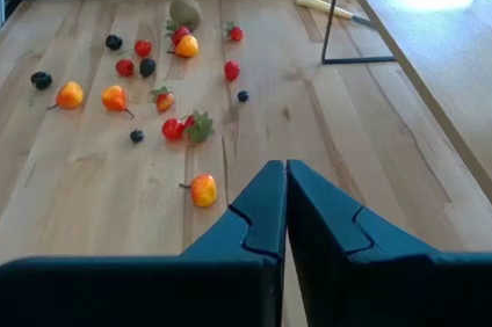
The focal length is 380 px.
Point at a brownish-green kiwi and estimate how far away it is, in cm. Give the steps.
Position in the image: (185, 13)
Edge pixels: (170, 3), (201, 20)
Size in the image = sqrt((201 - 170)^2 + (20 - 3)^2) = 35 px
Real size: about 6.1 cm
Depth = focal length * real size / size in the image = 380 * 6.1 / 35 = 66.2 cm
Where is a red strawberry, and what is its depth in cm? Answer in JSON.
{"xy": [231, 66], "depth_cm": 52.8}
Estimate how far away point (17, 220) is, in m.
0.36
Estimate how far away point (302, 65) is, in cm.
56.1
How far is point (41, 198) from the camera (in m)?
0.38
